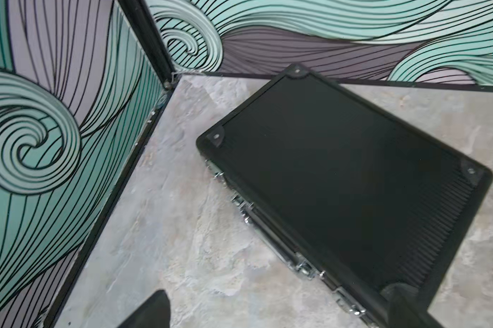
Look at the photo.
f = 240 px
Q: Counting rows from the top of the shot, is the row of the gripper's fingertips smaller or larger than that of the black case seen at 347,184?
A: Larger.
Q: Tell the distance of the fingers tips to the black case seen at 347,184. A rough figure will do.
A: Approximately 20 cm.
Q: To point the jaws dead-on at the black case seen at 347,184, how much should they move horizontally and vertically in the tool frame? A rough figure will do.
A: Right: 8 cm / down: 6 cm.
